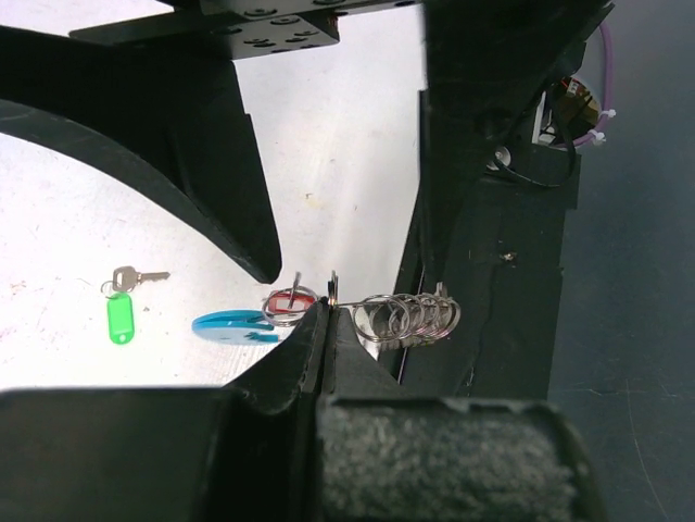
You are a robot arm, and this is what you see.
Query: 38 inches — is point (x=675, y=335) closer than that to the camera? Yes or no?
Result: yes
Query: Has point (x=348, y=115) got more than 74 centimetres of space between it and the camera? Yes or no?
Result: no
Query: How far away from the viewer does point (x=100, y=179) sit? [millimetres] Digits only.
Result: 434
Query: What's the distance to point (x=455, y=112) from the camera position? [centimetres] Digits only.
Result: 8.5
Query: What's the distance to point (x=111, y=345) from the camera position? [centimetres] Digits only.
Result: 39.2
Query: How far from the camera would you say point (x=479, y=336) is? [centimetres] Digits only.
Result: 40.2
